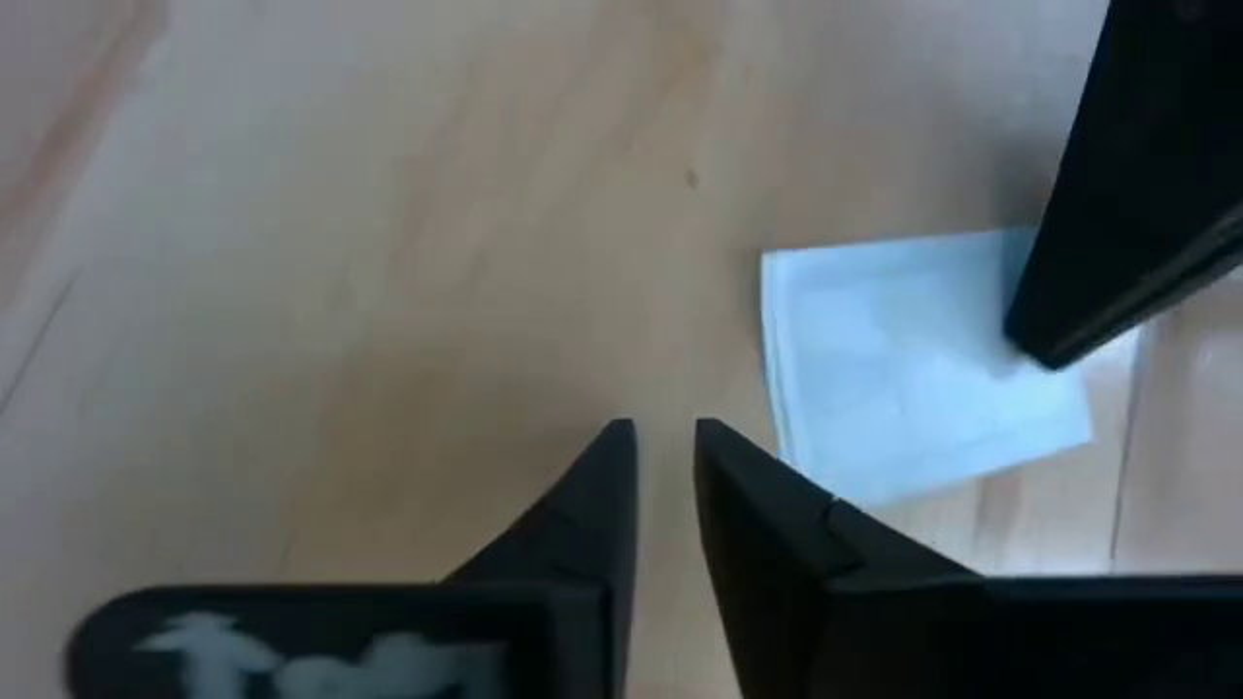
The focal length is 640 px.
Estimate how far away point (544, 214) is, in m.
0.113
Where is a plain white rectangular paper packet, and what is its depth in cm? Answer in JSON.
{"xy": [917, 408], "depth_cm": 13.6}
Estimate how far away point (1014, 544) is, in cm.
14.1
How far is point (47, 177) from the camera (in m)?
0.089
